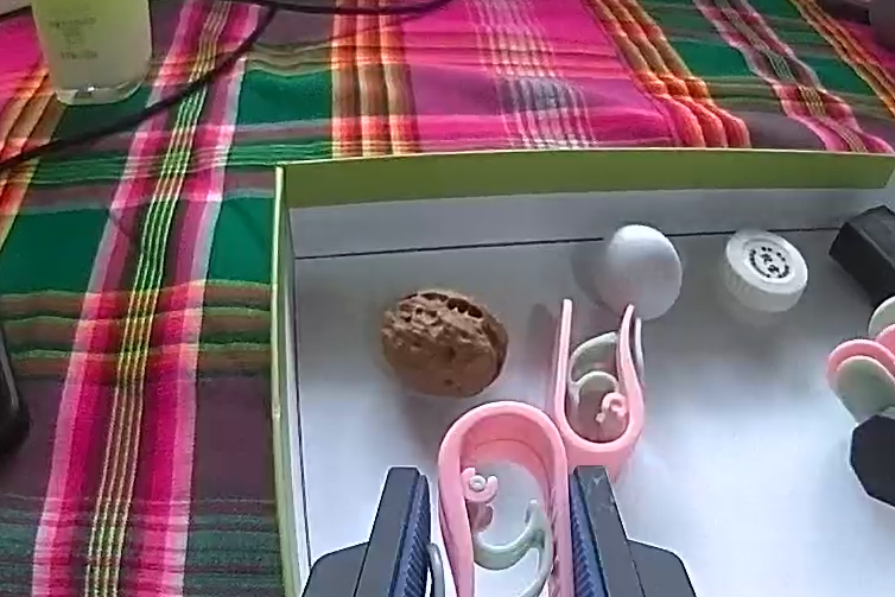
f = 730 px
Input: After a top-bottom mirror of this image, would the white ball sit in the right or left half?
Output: right
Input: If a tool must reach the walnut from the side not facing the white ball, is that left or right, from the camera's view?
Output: left
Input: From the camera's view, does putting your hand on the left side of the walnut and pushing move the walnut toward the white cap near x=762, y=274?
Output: yes
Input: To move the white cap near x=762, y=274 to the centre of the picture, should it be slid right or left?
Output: left
